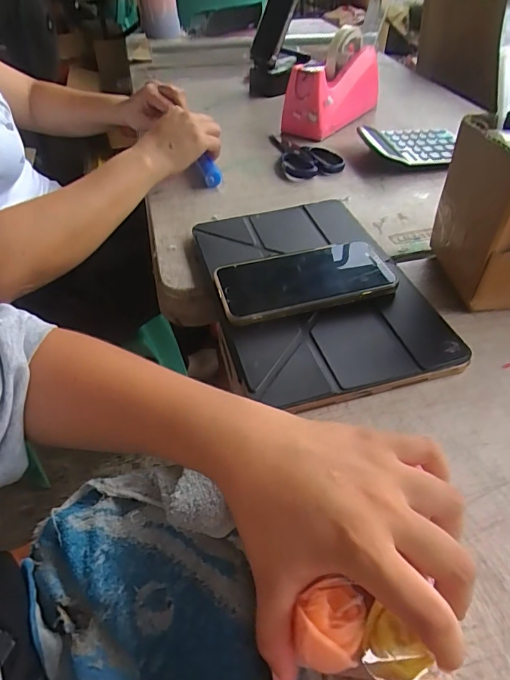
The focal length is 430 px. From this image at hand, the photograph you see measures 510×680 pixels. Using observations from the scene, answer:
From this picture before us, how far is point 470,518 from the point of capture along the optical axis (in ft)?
0.879

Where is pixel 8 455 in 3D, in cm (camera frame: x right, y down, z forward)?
(-16.4, 7.7, 28.7)

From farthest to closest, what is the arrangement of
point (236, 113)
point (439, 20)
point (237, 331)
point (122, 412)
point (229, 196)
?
point (439, 20) > point (236, 113) > point (229, 196) > point (237, 331) > point (122, 412)

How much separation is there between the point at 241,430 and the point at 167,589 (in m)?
0.173

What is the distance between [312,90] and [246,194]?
0.773 ft

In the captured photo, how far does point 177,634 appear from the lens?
311mm

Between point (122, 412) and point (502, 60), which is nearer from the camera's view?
point (122, 412)

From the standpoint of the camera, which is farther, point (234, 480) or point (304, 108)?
point (304, 108)

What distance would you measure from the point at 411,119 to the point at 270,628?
85.0cm

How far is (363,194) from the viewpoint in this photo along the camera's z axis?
57.0 centimetres

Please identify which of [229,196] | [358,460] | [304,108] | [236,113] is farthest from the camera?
[236,113]

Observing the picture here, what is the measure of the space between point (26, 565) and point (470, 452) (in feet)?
1.157

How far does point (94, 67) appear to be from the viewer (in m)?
1.917

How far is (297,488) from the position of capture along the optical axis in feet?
0.692

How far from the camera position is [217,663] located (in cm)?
28.9

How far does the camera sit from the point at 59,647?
30.3 centimetres

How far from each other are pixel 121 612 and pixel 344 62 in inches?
31.63

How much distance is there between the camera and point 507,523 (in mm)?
265

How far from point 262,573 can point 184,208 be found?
0.448m

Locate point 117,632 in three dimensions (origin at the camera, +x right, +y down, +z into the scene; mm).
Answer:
(-97, 206, 305)

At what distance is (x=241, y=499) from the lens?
22.0 centimetres

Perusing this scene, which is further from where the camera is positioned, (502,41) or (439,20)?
(439,20)

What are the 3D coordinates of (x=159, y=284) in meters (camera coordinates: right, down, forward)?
(-0.101, -0.059, 0.460)
